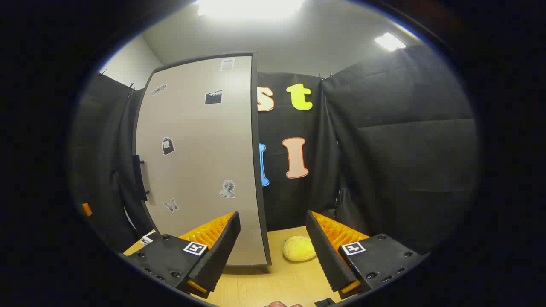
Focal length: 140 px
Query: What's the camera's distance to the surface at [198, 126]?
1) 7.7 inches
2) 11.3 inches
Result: 2
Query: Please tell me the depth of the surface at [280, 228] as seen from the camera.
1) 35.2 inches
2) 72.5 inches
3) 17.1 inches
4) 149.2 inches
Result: 1
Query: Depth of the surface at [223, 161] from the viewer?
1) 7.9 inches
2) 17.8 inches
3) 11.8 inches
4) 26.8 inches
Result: 3
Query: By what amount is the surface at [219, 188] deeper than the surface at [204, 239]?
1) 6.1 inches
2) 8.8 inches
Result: 2
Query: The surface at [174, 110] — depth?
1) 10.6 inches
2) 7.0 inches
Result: 1
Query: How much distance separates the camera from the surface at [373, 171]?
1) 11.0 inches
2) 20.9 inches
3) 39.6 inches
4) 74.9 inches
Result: 2
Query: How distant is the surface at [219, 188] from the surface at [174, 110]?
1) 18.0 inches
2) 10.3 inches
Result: 2
